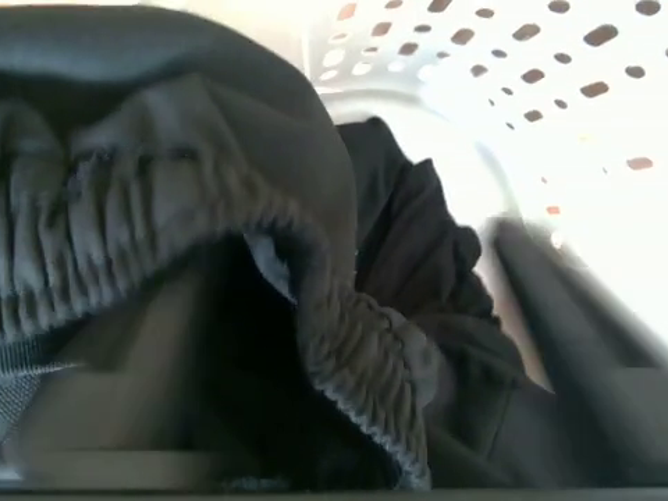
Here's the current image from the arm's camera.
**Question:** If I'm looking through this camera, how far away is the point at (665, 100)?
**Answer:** 32.4 cm

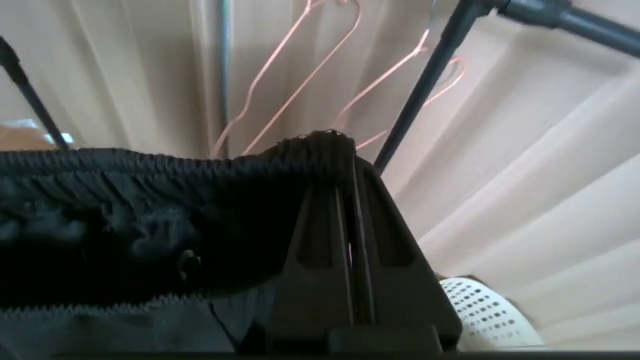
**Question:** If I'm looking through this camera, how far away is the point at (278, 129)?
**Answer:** 89.3 cm

